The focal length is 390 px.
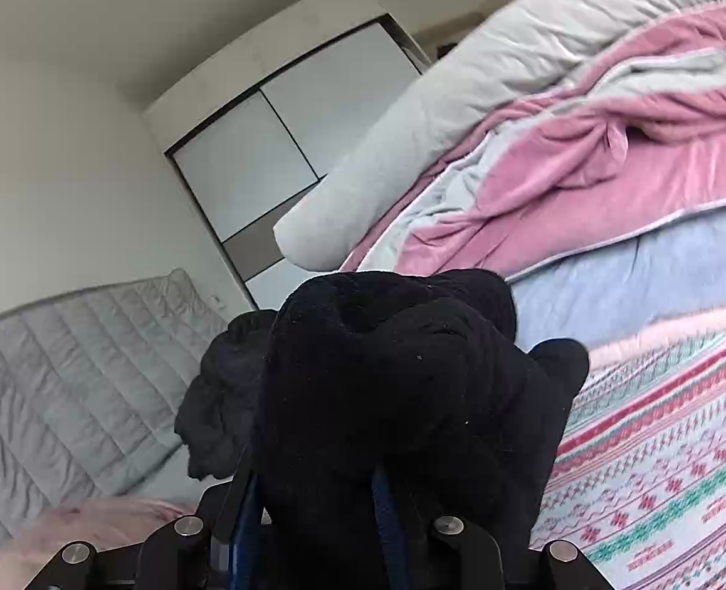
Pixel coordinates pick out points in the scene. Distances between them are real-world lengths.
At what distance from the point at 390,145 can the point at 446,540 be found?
0.483 metres

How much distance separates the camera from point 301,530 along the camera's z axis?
0.293 ft

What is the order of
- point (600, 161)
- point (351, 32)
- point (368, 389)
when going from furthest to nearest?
1. point (351, 32)
2. point (600, 161)
3. point (368, 389)

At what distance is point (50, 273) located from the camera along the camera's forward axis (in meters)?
1.041

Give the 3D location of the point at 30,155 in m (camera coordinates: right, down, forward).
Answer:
(-1.419, -0.693, 1.151)

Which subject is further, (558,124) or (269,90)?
(269,90)

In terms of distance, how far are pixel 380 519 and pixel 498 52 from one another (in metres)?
0.483

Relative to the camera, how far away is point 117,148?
1.761 meters

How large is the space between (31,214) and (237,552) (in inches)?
64.47

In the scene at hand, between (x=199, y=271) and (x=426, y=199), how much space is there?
1629mm

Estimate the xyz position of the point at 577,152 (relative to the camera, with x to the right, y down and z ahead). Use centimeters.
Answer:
(23.8, -16.3, 36.0)

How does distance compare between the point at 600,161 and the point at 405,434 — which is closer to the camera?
the point at 405,434

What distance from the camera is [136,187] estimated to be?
1.766 m

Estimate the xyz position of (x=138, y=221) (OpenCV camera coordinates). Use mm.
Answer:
(-1075, -393, 1640)

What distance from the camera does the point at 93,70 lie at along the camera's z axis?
5.708 feet

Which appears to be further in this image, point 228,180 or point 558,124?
point 228,180

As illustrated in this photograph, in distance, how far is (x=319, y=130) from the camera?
6.801 feet

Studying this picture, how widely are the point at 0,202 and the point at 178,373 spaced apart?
100.2 cm

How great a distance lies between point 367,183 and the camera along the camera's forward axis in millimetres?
517

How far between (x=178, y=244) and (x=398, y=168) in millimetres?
1667

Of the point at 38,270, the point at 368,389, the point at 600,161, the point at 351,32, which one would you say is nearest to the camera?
the point at 368,389

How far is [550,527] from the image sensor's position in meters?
0.255

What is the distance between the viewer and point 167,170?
6.961 ft
